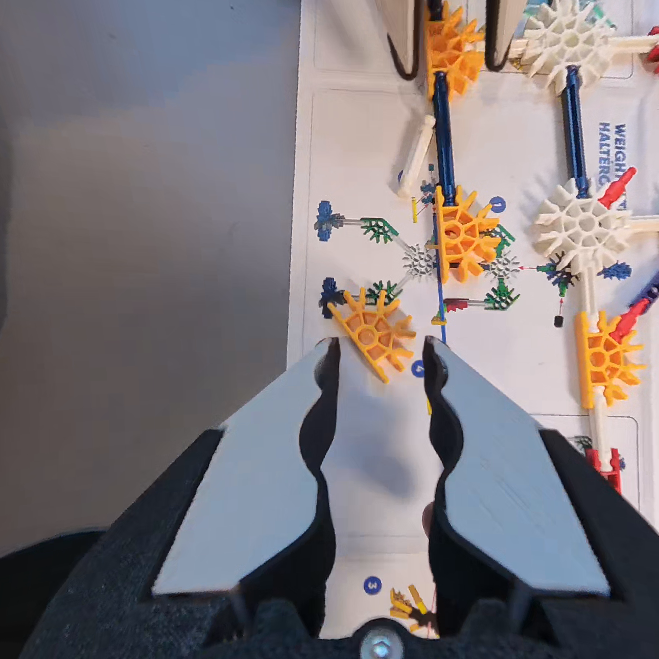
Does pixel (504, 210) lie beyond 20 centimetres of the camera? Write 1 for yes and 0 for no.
0
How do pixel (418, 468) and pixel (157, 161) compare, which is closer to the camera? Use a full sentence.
Checking pixel (418, 468) against pixel (157, 161), the one with less depth is pixel (418, 468).
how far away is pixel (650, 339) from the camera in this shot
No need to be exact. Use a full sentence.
The estimated depth of pixel (650, 339) from the camera is 15 centimetres.
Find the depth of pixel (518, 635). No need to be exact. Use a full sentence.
The z-distance from the camera to pixel (518, 635) is 6 centimetres.
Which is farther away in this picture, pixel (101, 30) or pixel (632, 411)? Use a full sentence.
In terms of distance to the camera, between pixel (101, 30) and pixel (632, 411) the larger belongs to pixel (101, 30).
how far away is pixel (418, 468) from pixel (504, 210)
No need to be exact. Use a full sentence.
From pixel (504, 210) to pixel (418, 468) it is 11 centimetres.
